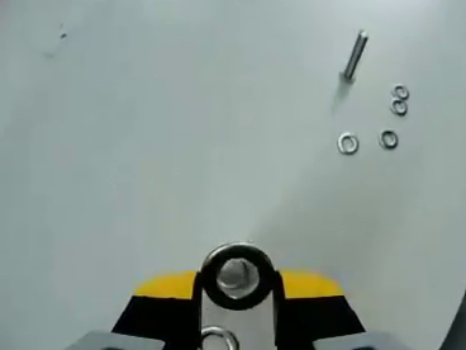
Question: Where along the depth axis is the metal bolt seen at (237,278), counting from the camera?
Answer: The metal bolt seen at (237,278) sits about 18.1 centimeters away.

